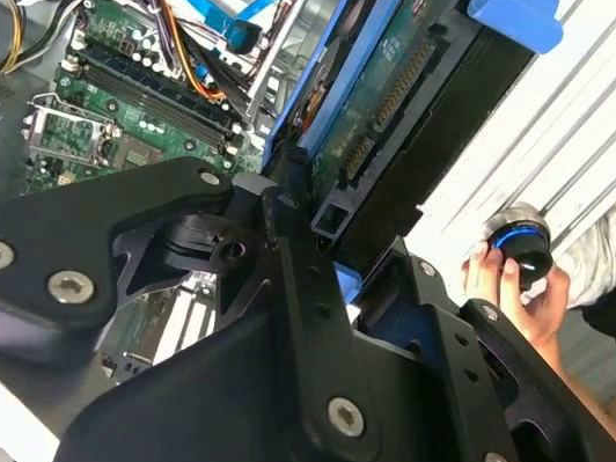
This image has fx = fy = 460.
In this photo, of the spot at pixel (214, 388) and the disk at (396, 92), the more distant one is the disk at (396, 92).
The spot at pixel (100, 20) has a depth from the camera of thirty-six centimetres.
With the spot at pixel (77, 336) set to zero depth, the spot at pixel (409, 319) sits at five centimetres.
